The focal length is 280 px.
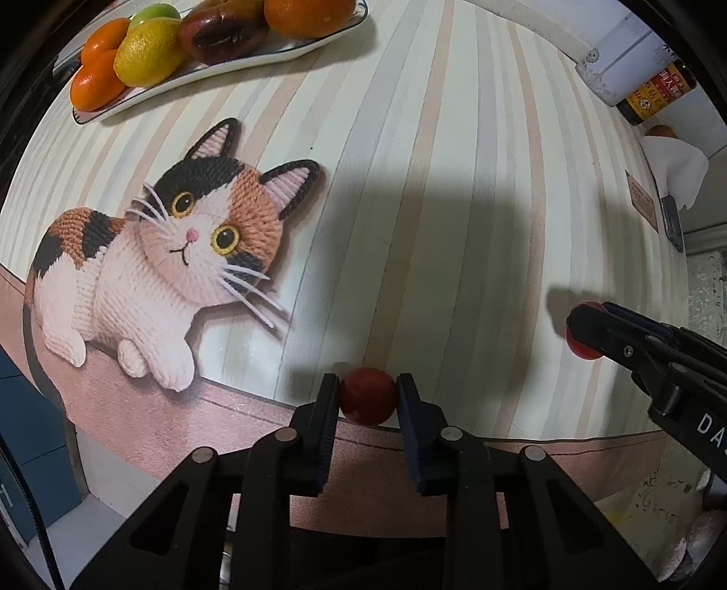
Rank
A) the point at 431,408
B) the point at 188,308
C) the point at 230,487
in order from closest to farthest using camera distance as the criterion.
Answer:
the point at 230,487 → the point at 431,408 → the point at 188,308

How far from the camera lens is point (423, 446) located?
0.08m

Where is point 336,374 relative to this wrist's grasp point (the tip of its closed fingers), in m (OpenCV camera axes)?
(-0.014, -0.003, 0.001)

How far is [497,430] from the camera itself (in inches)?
5.47

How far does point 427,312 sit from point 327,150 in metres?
0.10

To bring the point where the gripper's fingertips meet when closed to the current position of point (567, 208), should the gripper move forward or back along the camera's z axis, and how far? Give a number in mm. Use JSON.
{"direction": "forward", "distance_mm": 23}

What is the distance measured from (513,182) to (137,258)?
236 millimetres

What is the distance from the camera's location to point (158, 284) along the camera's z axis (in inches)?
4.82

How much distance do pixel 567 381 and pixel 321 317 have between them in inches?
6.41

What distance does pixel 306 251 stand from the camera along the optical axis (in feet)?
0.43

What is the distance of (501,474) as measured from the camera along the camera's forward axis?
63 mm

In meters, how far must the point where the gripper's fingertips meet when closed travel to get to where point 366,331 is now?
0.02

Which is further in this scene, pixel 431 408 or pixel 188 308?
pixel 188 308

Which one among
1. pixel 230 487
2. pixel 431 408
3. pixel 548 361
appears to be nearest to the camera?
pixel 230 487

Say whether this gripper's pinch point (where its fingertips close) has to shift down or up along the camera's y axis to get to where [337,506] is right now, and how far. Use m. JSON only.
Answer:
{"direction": "down", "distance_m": 0.076}

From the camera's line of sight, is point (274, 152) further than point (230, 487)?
Yes

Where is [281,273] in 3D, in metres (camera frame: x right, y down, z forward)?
(-0.041, -0.017, 0.131)

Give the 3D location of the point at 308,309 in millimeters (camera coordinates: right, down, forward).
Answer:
(-27, 1, 131)

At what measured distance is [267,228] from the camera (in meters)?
0.13

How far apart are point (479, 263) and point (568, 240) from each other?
0.269ft

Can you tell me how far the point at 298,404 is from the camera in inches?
5.05

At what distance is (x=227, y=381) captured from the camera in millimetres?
125

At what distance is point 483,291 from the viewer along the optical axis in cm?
14.2

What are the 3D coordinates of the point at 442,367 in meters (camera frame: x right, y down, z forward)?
(0.039, 0.030, 0.137)

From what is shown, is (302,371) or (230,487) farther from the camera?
(302,371)

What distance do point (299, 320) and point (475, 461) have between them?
0.10 m

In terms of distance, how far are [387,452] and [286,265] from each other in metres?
0.11
